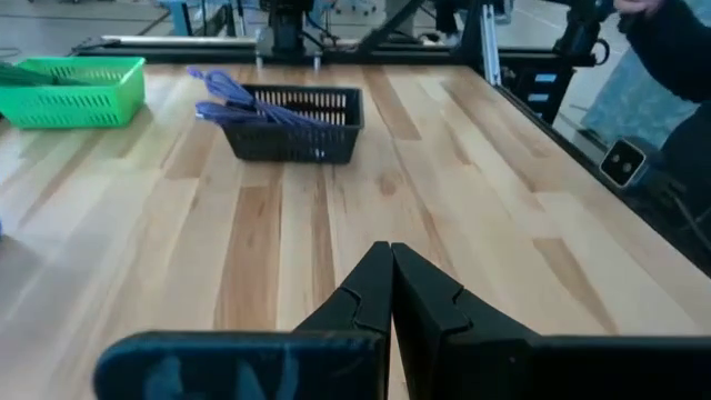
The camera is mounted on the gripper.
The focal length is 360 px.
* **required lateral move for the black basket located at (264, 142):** left
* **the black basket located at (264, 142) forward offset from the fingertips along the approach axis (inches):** 12
